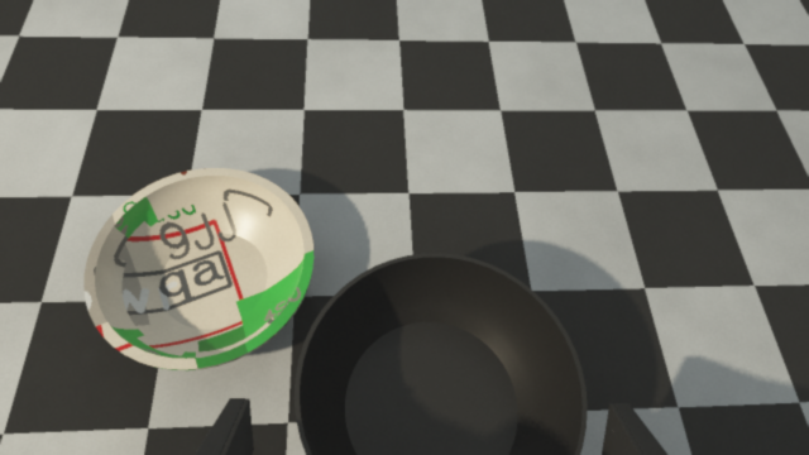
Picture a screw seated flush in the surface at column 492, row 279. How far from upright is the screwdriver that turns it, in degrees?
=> 85°
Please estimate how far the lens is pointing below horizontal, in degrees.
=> 61°
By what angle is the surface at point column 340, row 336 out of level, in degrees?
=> 63°
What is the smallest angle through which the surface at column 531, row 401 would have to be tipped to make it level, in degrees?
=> 51°
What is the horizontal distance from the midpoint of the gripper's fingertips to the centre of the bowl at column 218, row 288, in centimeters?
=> 10.1 centimetres
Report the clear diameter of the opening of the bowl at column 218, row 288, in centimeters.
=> 7.4 centimetres
